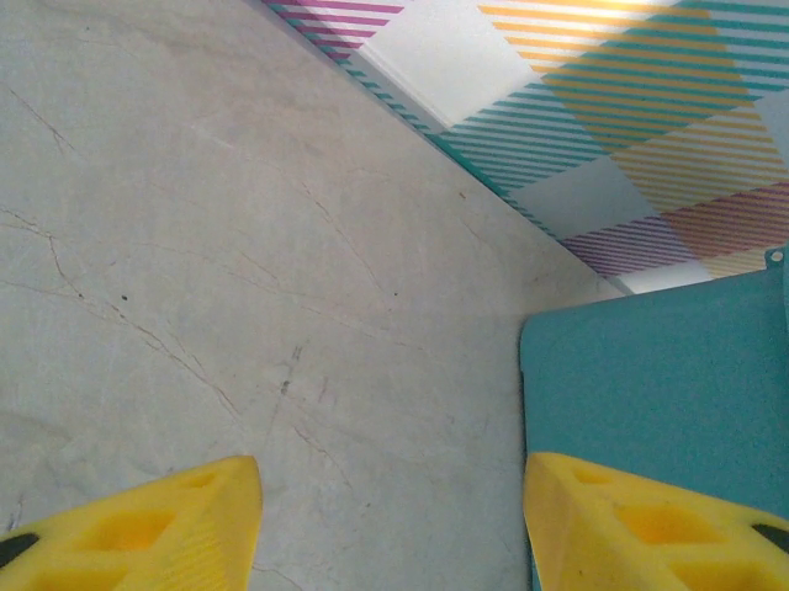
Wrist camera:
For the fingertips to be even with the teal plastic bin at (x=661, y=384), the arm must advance 16 centimeters.
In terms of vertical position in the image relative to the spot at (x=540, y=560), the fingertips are further up.
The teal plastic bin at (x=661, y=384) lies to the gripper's right.
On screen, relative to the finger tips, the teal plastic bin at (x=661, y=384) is higher.
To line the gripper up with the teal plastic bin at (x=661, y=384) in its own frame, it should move 16 centimeters to the right and 10 centimeters down.
